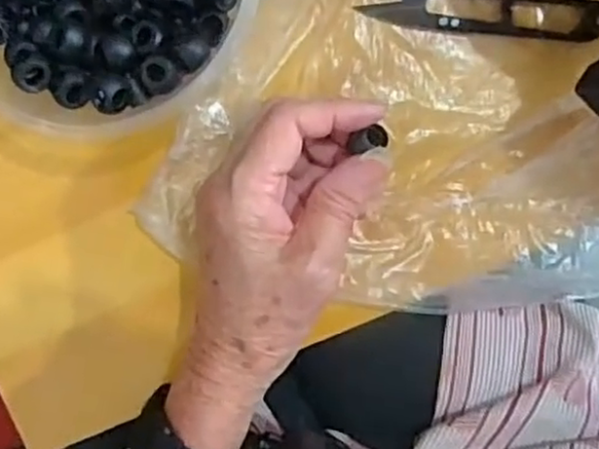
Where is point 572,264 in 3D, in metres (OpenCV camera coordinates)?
(0.113, 0.015, 0.304)

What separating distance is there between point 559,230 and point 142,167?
0.193 meters

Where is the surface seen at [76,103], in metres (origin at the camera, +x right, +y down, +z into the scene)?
(-0.099, -0.054, 0.281)

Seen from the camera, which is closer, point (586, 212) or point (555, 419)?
point (586, 212)

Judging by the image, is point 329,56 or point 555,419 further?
point 555,419

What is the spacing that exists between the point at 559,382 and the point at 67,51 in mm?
280

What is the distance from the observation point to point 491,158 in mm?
311

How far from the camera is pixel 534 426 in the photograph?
348 millimetres

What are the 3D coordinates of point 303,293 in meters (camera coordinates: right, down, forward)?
(0.000, 0.026, 0.266)

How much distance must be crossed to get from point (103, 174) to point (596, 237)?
0.225 metres

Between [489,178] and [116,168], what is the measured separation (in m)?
0.177

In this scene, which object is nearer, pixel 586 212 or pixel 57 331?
pixel 586 212

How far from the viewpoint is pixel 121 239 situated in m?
0.330

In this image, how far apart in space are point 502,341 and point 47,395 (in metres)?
0.236

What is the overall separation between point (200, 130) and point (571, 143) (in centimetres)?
16.1

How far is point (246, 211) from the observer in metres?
0.263

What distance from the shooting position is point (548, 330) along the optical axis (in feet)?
1.198

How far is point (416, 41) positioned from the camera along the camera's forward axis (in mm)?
308

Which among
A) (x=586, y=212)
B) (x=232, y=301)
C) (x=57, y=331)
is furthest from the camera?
(x=57, y=331)

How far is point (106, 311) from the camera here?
33.7 cm

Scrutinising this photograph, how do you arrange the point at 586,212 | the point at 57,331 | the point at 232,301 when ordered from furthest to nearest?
the point at 57,331, the point at 586,212, the point at 232,301

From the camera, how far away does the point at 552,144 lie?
0.998 feet

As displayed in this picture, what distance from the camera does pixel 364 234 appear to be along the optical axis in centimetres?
32.2
